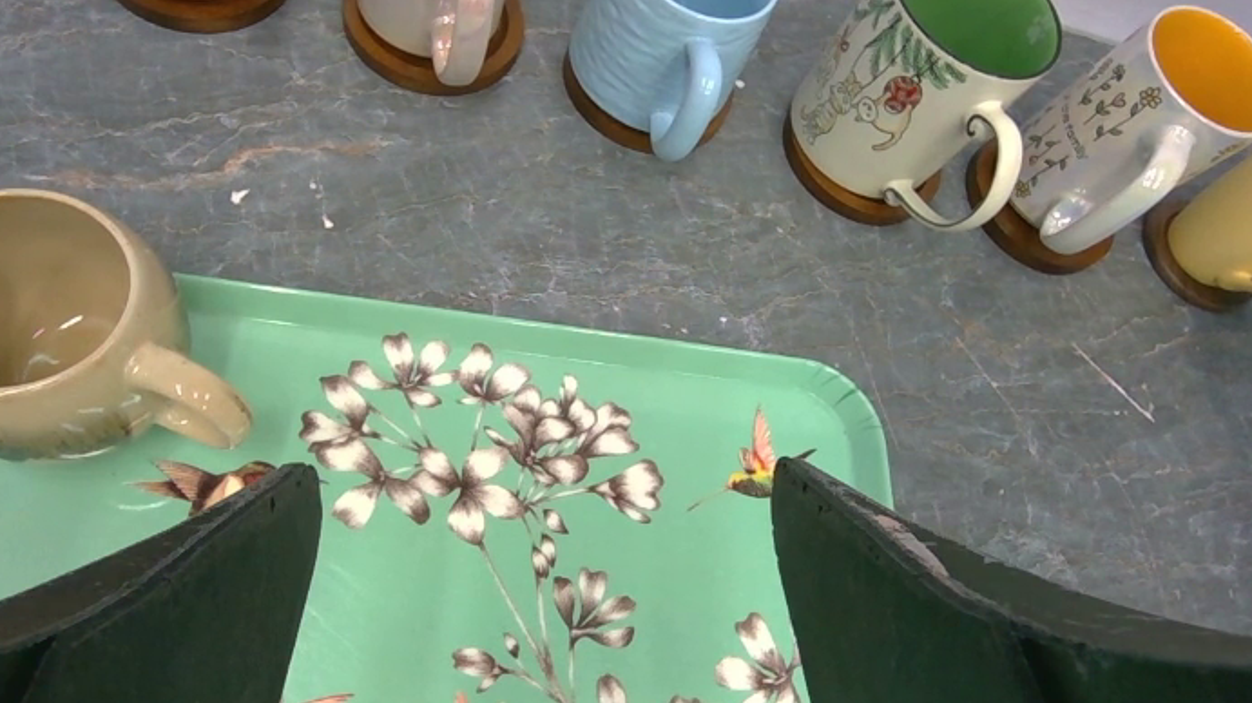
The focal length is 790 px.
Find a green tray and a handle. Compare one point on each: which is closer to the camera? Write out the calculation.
Green tray: at (414, 620), depth ≈ 34.9 cm
Handle: at (205, 412), depth ≈ 29.8 cm
Comparison: 29.8 < 34.9
Closer to the camera: handle
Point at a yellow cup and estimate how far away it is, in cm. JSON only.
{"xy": [1242, 227], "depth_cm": 50.2}
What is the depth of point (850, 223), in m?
0.496
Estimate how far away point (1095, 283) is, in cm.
52.7
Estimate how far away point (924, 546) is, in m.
0.100
